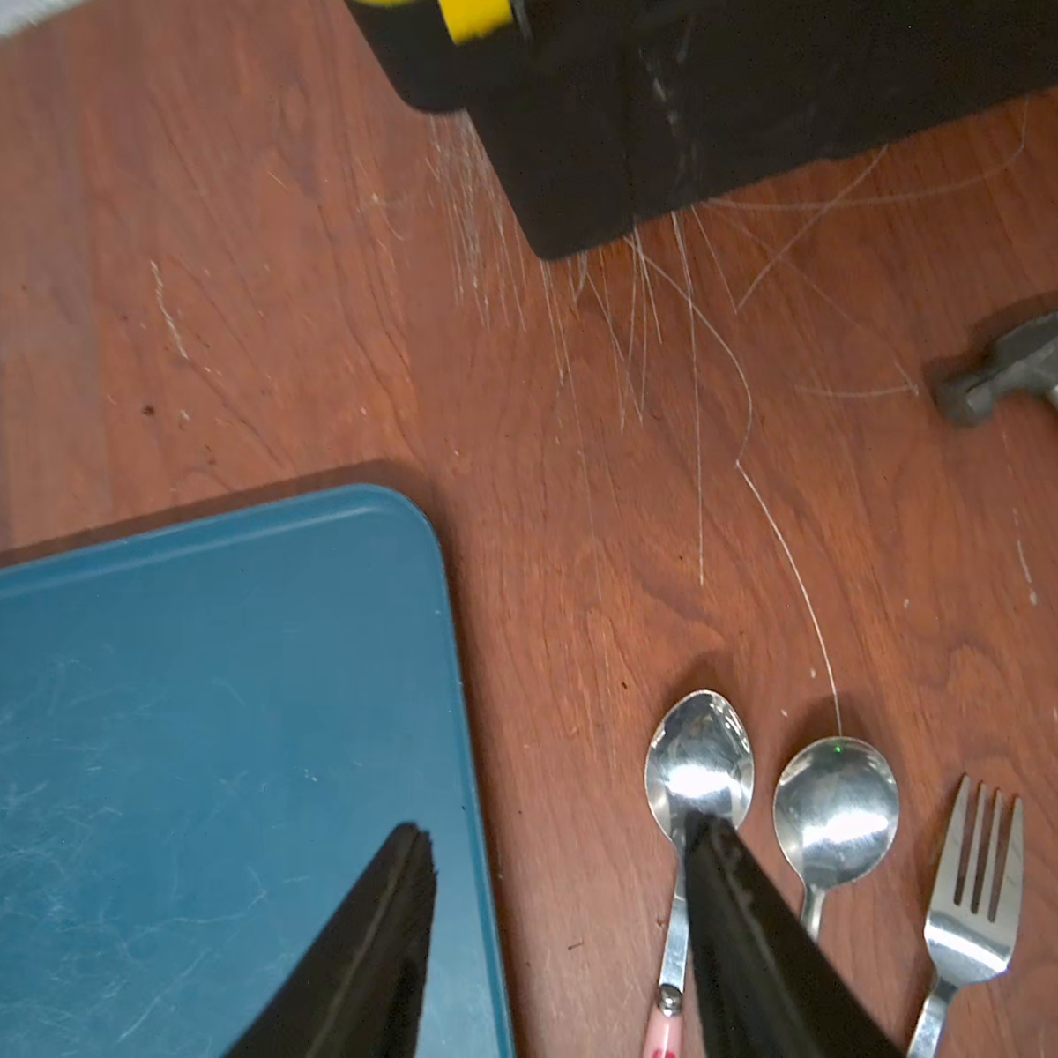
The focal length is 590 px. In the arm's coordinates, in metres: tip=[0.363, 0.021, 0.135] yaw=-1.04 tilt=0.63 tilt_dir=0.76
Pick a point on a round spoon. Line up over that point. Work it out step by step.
Round spoon: pixel (837, 791)
Going straight down, the gripper lands at: (625, 724)
Offset right in the image: about 0.069 m
Offset up in the image: about -0.014 m
Image right, in the arm's axes = (cos(yaw), sin(yaw)) = (cos(-1.04), sin(-1.04)) = (0.506, -0.862)
Image up, in the arm's axes = (-sin(yaw), cos(yaw)) = (0.862, 0.506)
Move = offset right * image right + offset up * image up = 0.069 * (0.506, -0.862) + (-0.014) * (0.862, 0.506) = (0.023, -0.067) m
Target = tip + move = (0.363, 0.021) + (0.023, -0.067) = (0.386, -0.046) m
Distance to move = sqrt(0.023^2 + (-0.067)^2) = 0.071 m
Lined up to begin with (within 0.02 m)? 0.071 >= 0.02, so no
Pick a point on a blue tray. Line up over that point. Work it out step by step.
Blue tray: pixel (91, 762)
Going straight down, the gripper lands at: (625, 724)
Offset right in the image: about -0.224 m
Offset up in the image: about -0.023 m
Image right, in the arm's axes = (cos(yaw), sin(yaw)) = (cos(-1.04), sin(-1.04)) = (0.506, -0.862)
Image up, in the arm's axes = (-sin(yaw), cos(yaw)) = (0.862, 0.506)
Move = offset right * image right + offset up * image up = -0.224 * (0.506, -0.862) + (-0.023) * (0.862, 0.506) = (-0.133, 0.181) m
Target = tip + move = (0.363, 0.021) + (-0.133, 0.181) = (0.230, 0.202) m
Distance to move = sqrt((-0.133)^2 + 0.181^2) = 0.225 m
Lined up to begin with (within 0.02 m)? 0.225 >= 0.02, so no
